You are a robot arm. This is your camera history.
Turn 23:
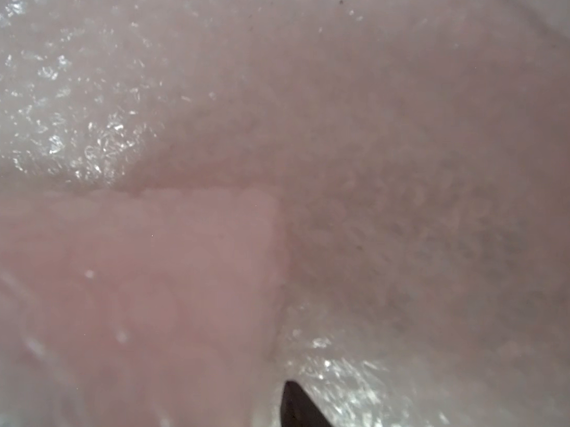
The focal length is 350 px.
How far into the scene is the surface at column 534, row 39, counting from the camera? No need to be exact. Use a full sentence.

The surface at column 534, row 39 has a depth from the camera of 12 cm.

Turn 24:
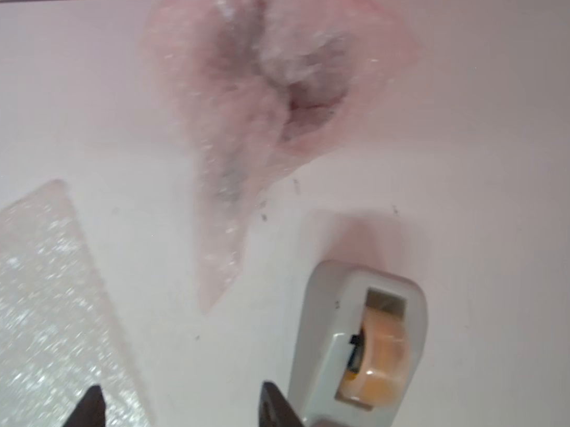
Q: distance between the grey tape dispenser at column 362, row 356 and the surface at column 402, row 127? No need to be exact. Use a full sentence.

The vector from the grey tape dispenser at column 362, row 356 to the surface at column 402, row 127 has a length of 17 cm.

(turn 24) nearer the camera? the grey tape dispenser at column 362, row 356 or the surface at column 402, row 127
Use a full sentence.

In the depth comparison of the grey tape dispenser at column 362, row 356 and the surface at column 402, row 127, the closer one is the grey tape dispenser at column 362, row 356.

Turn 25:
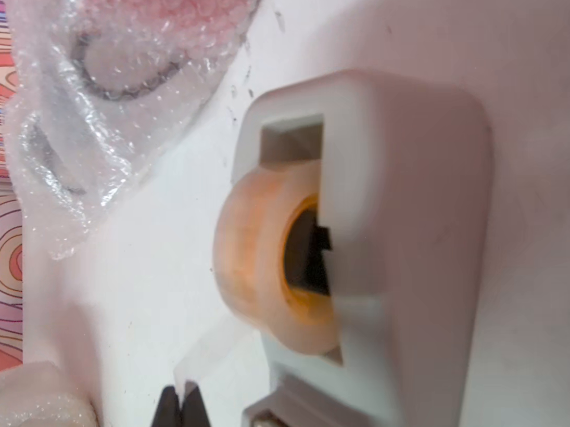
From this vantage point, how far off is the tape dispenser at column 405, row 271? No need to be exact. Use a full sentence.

Seen from the camera, the tape dispenser at column 405, row 271 lies at a depth of 10 cm.

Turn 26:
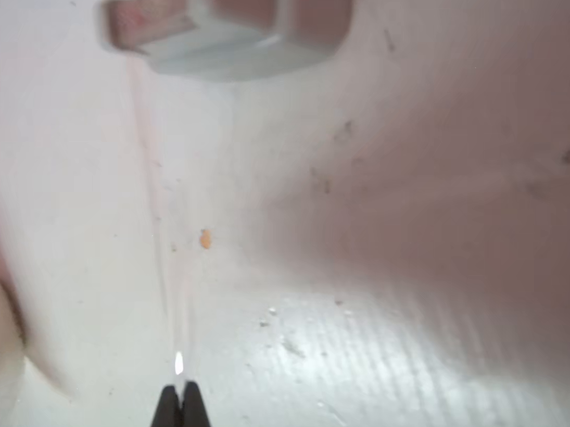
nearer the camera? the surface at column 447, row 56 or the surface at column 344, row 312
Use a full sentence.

The nearer to the camera, of the surface at column 447, row 56 and the surface at column 344, row 312, is the surface at column 447, row 56.

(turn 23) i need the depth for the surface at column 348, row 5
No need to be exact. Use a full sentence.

The surface at column 348, row 5 has a depth from the camera of 12 cm.

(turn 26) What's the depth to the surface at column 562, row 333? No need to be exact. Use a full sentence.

The surface at column 562, row 333 appears at a camera distance of 9 cm.

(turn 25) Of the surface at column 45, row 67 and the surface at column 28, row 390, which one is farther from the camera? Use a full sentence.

Given the surface at column 28, row 390 and the surface at column 45, row 67, the farther one from the lens is the surface at column 28, row 390.

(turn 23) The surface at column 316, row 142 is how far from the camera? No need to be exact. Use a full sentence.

From the lens, the surface at column 316, row 142 is about 12 cm away.

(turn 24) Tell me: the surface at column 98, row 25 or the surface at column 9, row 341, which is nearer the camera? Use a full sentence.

Looking at the surface at column 98, row 25 and the surface at column 9, row 341, the camera sits closer to the surface at column 9, row 341.

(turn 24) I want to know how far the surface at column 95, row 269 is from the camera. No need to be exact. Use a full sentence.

The range from the camera to the surface at column 95, row 269 is 23 cm.

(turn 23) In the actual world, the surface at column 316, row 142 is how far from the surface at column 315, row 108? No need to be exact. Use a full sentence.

The estimated distance from the surface at column 315, row 108 to the surface at column 316, row 142 is 1 cm.

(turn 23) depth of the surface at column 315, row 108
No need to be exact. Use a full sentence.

The surface at column 315, row 108 has a depth from the camera of 12 cm.

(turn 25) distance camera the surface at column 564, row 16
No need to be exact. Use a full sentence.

Looking through the camera, the surface at column 564, row 16 is about 11 cm away.

